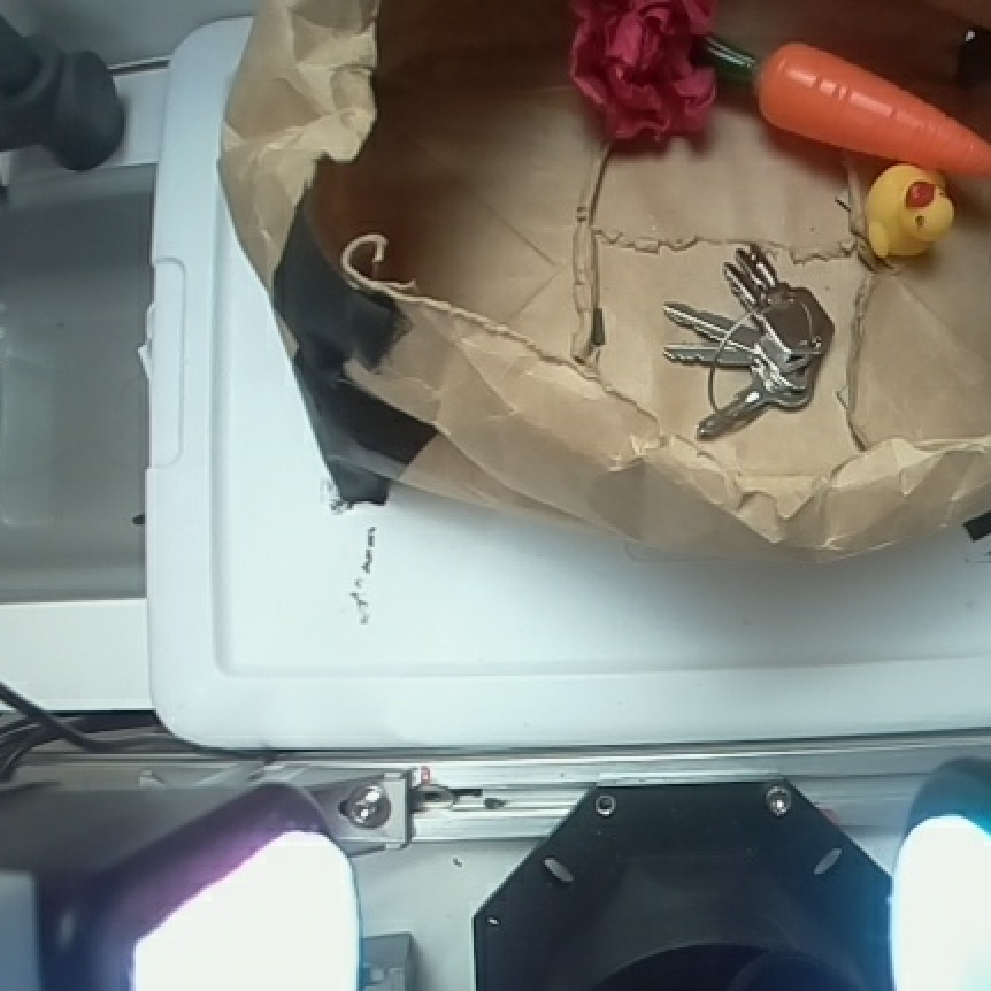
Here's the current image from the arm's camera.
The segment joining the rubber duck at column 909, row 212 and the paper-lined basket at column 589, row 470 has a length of one hundred seventy-eight millimetres.
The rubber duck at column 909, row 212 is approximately thirty-one millimetres in width.
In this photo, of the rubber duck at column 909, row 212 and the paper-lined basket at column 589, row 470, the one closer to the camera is the paper-lined basket.
